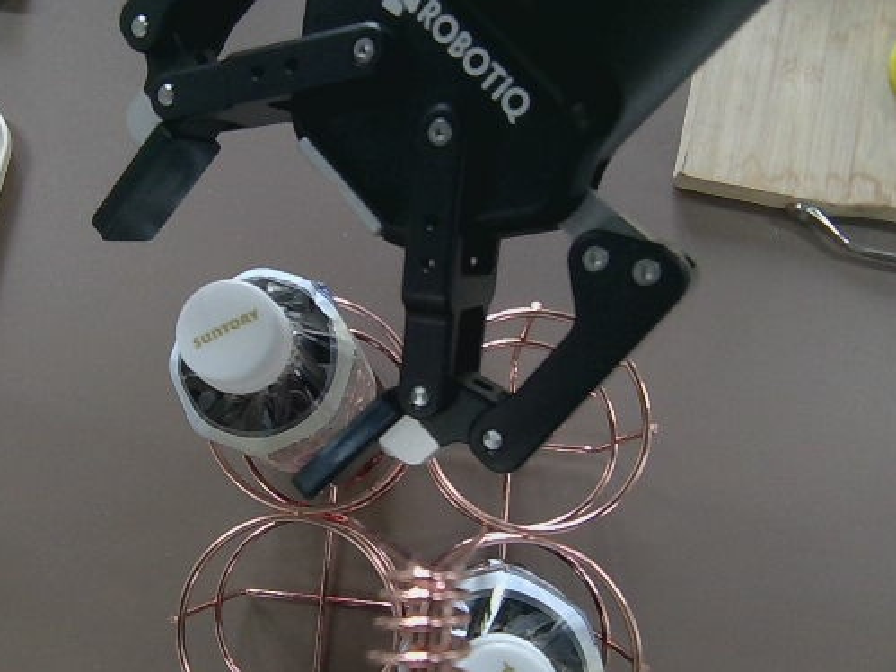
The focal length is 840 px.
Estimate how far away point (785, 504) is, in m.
0.418
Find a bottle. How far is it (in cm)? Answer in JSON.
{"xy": [272, 372], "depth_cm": 26.9}
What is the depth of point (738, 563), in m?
0.414
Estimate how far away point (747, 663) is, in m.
0.405
